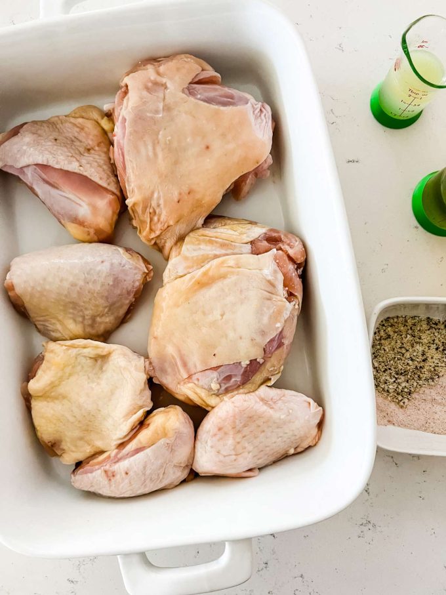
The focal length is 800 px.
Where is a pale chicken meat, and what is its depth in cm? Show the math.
Pixel: (185, 145)
Edge pixels: (165, 257), (201, 60)
Span in the image = sqrt((201 - 165)^2 + (257 - 60)^2) = 200 px
Actual span ≈ 16.5 cm
Depth = focal length * actual span / span in the image = 800 * 16.5 / 200 = 66.0 cm
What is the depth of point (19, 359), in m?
0.68
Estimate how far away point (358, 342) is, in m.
0.61
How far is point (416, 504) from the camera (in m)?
0.71
